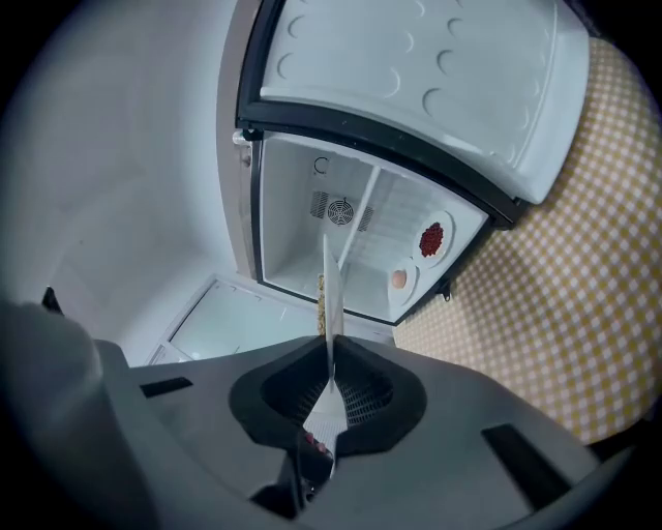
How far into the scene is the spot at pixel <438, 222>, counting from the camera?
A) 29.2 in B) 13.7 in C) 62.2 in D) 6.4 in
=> B
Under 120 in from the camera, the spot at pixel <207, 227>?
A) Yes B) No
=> A
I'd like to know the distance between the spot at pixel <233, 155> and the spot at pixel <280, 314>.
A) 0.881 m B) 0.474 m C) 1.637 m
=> C
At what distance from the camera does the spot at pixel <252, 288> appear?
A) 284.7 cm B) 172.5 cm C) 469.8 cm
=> B
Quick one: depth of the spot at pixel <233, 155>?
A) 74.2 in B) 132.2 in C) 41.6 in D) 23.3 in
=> C
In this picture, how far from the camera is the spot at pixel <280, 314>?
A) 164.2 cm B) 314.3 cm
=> A
